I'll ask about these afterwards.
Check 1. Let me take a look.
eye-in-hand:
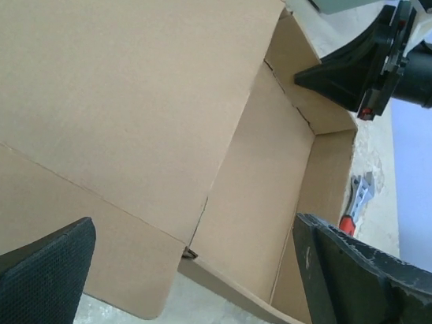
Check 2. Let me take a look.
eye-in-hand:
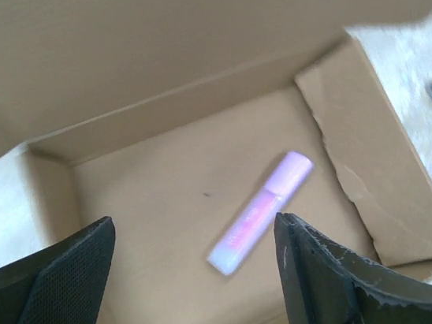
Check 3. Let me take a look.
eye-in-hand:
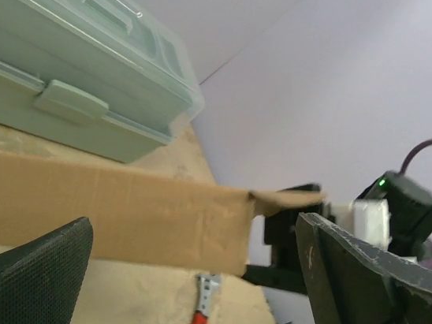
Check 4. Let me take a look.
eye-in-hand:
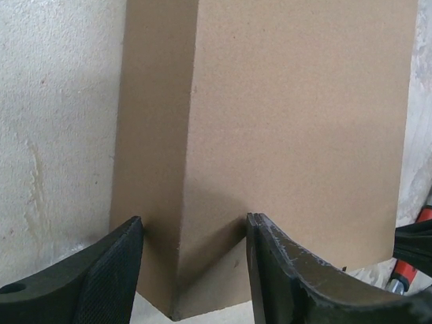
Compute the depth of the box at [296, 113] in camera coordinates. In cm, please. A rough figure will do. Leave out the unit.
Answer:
16
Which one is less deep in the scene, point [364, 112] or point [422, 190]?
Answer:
point [364, 112]
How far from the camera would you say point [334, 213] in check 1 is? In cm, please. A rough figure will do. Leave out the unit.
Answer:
39
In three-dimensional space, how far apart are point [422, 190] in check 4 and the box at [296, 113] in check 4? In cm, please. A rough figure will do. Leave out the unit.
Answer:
35
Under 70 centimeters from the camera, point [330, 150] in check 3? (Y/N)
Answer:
N
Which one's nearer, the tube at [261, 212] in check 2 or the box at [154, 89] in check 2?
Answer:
box
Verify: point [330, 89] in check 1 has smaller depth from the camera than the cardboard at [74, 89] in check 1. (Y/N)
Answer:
N
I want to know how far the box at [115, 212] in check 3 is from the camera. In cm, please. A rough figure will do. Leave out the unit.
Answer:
23
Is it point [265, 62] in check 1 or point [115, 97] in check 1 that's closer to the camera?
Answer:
point [115, 97] in check 1
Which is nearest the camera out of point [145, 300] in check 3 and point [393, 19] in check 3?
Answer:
point [145, 300] in check 3
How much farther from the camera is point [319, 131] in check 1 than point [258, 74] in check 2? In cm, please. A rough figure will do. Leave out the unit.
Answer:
18
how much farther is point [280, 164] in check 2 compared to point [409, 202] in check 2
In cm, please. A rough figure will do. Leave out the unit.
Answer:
4
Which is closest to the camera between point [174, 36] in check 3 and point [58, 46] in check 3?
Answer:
point [58, 46] in check 3
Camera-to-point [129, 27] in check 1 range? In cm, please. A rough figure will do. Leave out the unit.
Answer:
22
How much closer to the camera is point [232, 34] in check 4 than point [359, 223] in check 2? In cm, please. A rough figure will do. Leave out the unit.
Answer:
17
